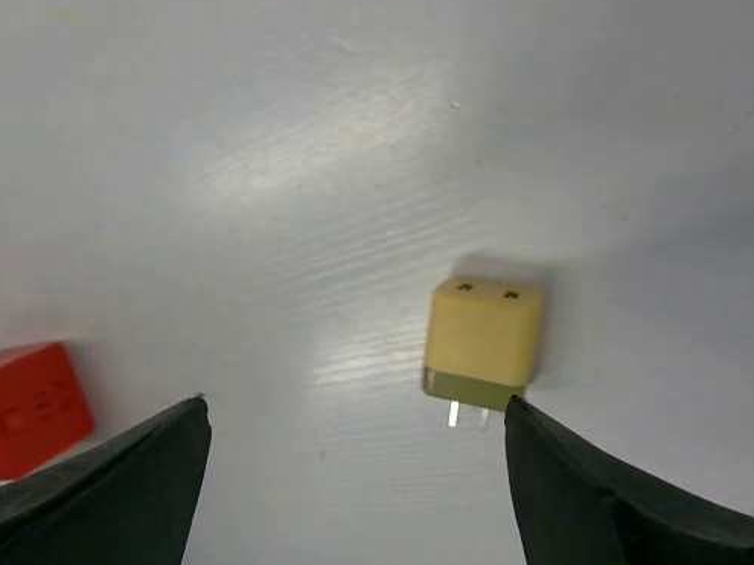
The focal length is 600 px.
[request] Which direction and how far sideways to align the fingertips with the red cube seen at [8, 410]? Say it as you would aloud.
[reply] left by nineteen centimetres
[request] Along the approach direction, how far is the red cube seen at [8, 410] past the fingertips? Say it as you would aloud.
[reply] nine centimetres
